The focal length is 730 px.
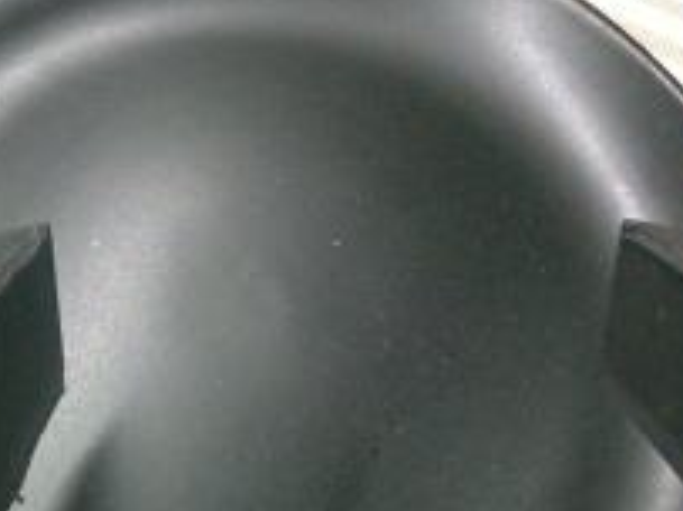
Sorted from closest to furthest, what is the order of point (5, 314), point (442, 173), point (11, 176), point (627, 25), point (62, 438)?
1. point (5, 314)
2. point (62, 438)
3. point (11, 176)
4. point (442, 173)
5. point (627, 25)

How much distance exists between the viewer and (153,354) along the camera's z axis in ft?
0.448

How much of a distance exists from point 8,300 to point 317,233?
3.31 inches

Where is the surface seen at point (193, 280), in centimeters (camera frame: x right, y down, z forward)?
(-3.0, 0.5, 14.6)

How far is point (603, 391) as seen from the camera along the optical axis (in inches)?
6.01

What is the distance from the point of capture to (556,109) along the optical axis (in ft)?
0.594

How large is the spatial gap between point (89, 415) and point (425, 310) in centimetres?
7.0

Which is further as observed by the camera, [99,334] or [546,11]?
[546,11]

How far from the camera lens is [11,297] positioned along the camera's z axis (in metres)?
0.081

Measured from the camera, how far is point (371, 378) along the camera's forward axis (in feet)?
0.474

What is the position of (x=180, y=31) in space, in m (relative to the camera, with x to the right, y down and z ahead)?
(-0.040, -0.055, 0.173)

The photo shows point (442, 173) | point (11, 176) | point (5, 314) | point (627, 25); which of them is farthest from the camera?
point (627, 25)

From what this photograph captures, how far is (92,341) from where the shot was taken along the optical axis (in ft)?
0.442

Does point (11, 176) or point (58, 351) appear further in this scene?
point (11, 176)

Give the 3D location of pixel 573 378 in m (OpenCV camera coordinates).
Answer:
(0.046, 0.024, 0.154)

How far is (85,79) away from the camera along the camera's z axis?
16.1 cm

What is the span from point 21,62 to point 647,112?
0.475 feet

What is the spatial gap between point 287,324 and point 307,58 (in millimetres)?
71

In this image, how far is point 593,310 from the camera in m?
0.162

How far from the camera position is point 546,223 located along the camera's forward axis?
0.557 ft

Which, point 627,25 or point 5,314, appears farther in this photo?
point 627,25

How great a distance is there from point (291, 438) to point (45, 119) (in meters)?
0.087
